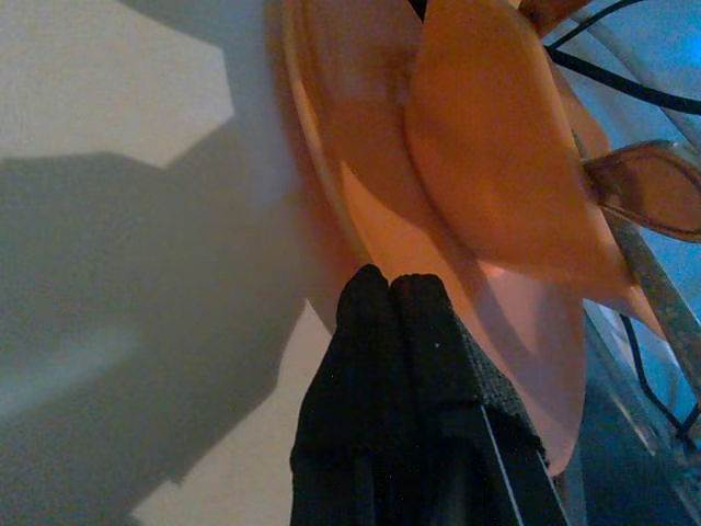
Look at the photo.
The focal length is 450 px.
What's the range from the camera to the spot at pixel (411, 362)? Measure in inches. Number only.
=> 2.7
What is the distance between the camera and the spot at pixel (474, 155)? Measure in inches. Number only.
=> 5.3
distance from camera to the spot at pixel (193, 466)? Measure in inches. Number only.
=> 3.3
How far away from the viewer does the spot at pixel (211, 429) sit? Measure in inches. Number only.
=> 3.5
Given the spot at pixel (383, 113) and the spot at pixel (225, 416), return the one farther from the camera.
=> spot at pixel (383, 113)
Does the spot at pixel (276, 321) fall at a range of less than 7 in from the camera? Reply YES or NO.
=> YES
